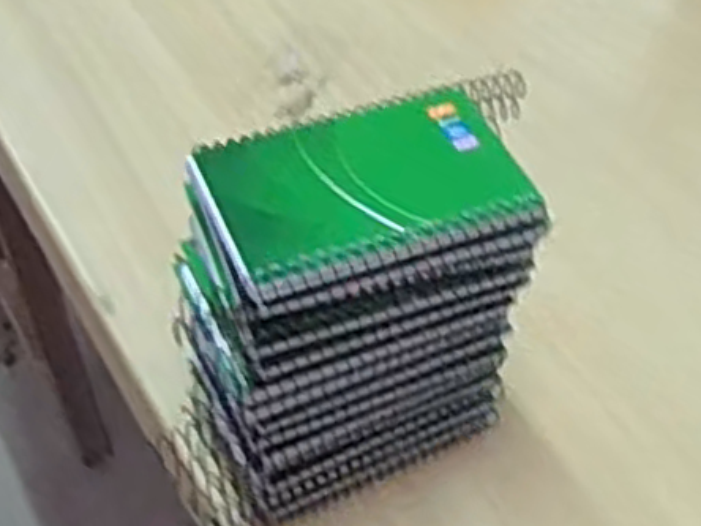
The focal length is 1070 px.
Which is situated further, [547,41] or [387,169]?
[547,41]

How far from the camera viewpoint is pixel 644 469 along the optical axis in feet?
1.838

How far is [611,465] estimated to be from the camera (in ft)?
1.836

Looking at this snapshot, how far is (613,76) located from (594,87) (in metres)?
0.028

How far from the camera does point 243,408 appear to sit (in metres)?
0.454

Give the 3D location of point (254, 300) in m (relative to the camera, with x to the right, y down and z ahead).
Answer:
(-0.037, 0.015, 0.416)

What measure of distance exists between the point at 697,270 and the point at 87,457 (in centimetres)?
117.0

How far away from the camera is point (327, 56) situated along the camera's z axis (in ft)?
2.622

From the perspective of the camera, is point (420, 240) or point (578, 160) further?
point (578, 160)

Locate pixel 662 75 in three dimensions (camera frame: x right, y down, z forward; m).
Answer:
(0.243, -0.146, 0.837)

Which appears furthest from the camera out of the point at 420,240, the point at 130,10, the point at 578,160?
the point at 130,10

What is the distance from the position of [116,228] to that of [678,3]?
503mm

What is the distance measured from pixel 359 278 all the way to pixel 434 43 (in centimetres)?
44.7

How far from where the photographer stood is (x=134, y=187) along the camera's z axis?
747mm

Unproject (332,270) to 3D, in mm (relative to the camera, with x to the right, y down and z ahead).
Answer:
(-7, 3, 420)

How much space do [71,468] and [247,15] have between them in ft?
3.256

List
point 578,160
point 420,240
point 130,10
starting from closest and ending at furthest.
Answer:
point 420,240 → point 578,160 → point 130,10

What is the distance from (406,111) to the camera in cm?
48.0

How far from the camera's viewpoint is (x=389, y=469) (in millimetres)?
544

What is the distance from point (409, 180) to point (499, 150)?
0.146ft

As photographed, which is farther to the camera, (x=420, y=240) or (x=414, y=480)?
(x=414, y=480)

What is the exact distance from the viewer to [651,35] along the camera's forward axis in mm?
869

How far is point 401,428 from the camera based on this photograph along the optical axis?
1.710ft
